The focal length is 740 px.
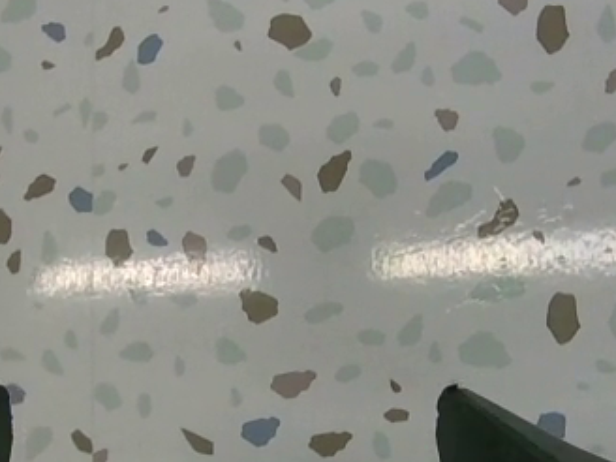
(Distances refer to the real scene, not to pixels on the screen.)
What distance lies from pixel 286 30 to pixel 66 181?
5.14 inches

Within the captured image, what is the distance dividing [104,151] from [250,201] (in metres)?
0.08

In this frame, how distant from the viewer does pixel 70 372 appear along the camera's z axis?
35.3cm

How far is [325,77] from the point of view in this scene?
0.35 m

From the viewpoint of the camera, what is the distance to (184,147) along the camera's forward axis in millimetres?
357

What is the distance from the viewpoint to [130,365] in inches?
13.63

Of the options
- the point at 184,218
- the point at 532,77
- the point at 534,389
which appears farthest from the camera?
the point at 184,218

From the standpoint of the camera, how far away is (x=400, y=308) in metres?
0.32

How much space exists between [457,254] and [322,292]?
0.196ft

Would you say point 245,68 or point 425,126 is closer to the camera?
point 425,126

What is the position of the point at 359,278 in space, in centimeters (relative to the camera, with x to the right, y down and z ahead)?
(2.2, 2.1, 32.8)

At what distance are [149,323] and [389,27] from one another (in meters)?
0.17

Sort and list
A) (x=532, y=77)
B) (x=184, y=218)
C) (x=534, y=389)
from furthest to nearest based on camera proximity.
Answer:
(x=184, y=218)
(x=532, y=77)
(x=534, y=389)

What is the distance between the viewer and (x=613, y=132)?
0.31 m

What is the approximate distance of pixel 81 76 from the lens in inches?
14.84

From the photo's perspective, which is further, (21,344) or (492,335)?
(21,344)

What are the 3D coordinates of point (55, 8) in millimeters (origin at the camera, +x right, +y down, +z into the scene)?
(-132, -116, 387)

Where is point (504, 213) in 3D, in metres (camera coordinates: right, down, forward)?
(0.080, -0.007, 0.319)

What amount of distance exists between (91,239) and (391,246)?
148 millimetres

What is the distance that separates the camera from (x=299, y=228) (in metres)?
0.34

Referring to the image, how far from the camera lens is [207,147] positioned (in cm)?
35.4

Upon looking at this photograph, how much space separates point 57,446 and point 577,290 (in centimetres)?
24.9

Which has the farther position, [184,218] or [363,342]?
[184,218]
